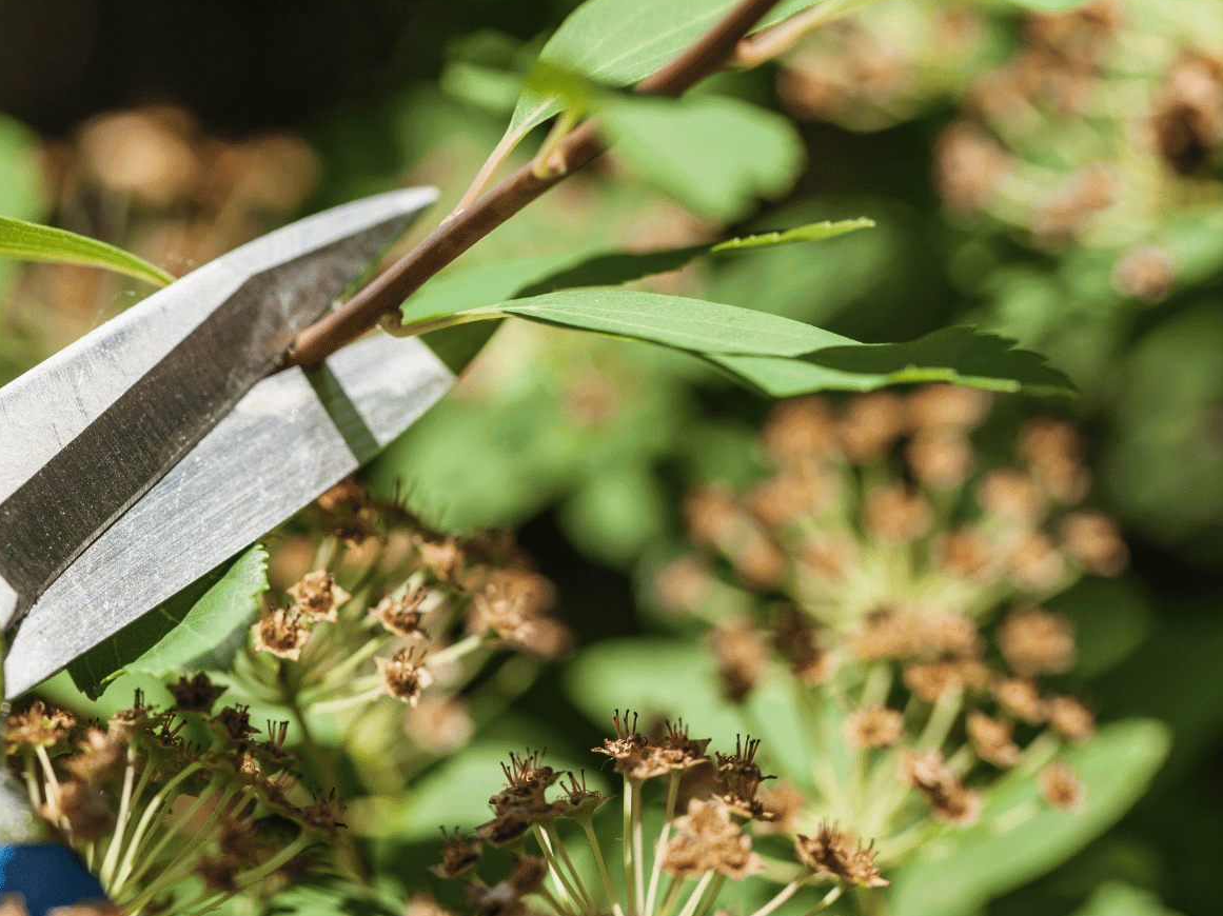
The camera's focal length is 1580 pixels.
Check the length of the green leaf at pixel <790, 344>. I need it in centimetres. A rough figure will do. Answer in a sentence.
Along its longest axis, the green leaf at pixel <790, 344> measures 5 centimetres.
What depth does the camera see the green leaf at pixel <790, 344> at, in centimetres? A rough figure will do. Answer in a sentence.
Seen from the camera, the green leaf at pixel <790, 344> lies at a depth of 12 centimetres.
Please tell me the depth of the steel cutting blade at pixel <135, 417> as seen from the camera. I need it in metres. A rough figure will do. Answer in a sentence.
The distance between the lens and the steel cutting blade at pixel <135, 417> is 0.13 metres.
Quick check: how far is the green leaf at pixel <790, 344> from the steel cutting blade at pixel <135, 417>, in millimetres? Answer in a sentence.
The estimated distance from the steel cutting blade at pixel <135, 417> to the green leaf at pixel <790, 344> is 54 millimetres.
